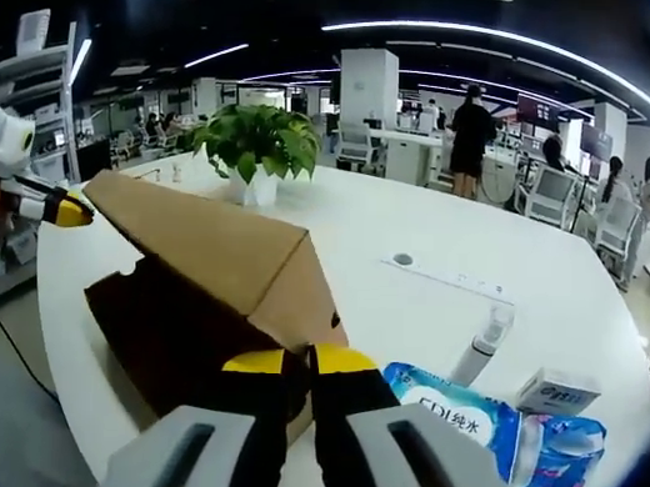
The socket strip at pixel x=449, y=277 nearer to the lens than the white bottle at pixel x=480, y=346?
No.
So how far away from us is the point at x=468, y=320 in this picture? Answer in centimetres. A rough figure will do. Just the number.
37
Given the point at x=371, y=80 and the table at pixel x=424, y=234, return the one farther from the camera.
point at x=371, y=80
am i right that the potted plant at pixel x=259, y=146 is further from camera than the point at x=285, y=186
No.
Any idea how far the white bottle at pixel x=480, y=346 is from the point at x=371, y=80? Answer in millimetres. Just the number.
5759
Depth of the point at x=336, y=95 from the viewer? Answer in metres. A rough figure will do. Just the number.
5.31
